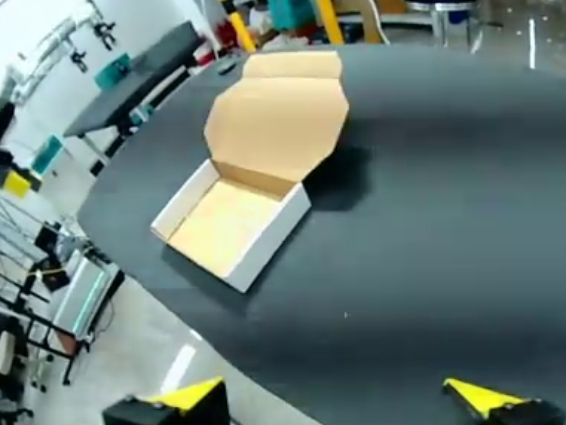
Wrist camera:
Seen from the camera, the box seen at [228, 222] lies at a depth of 443 mm.
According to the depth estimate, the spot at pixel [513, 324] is 218 mm from the camera.
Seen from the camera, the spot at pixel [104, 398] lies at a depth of 1280 mm.
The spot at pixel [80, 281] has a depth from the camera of 1472 mm.
